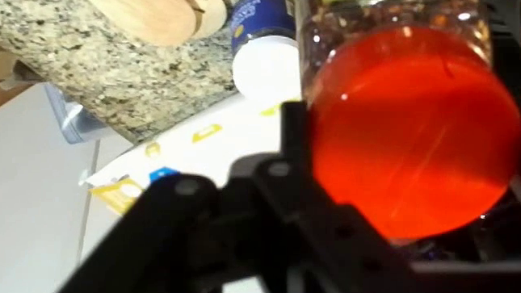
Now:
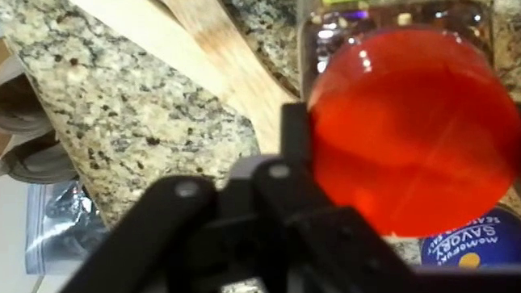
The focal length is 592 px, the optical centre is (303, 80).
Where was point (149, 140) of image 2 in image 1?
[38, 22]
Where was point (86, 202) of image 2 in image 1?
hidden
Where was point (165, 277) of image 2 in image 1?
on the gripper
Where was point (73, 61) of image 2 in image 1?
out of view
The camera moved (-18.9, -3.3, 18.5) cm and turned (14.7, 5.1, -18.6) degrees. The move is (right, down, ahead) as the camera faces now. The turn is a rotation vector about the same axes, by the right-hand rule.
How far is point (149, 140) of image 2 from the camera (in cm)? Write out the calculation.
Match in image 1: (38, 22)
Lens distortion: small
Corrected for the turn = (38, 22) rotated by (-14.7, -5.1, 18.6) degrees = (-15, 79)
Shift in x = -15 - 149 = -164 px
Pixels from centre = -15 - 303 = -318 px
Depth = (focal length * move right - pixels from centre * move ahead) / shift = (592 * (-18.9) - (-318) * 18.5) / (-164) = (-11188.8 - (-5883)) / (-164) = -5305.8 / (-164) = 32.4 cm
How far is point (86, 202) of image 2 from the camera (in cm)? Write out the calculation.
Match in image 1: hidden, so can't triangulate
Depth by eye ≈ 73.6 cm
